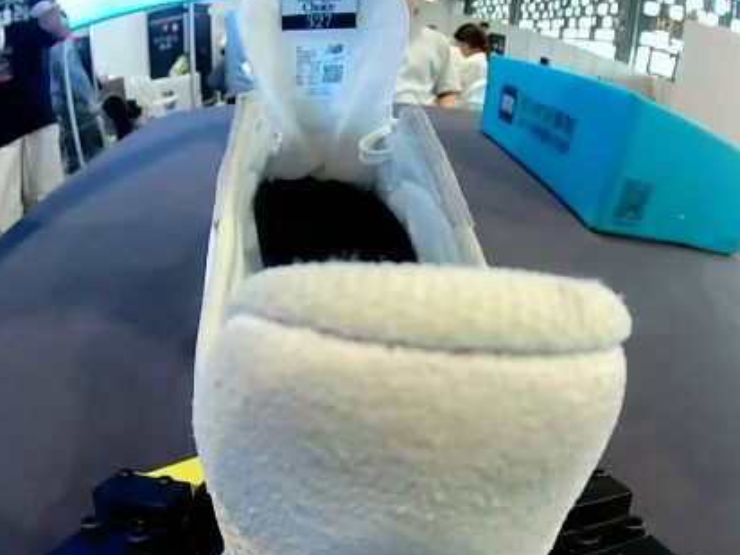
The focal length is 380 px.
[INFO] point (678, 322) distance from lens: 216 mm
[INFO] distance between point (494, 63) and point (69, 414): 653 mm
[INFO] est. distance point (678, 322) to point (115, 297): 399 mm
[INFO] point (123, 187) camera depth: 361 mm
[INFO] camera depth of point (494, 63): 511 mm
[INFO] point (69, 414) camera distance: 132 mm
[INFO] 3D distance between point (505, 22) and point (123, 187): 7390 mm
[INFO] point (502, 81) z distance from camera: 494 mm
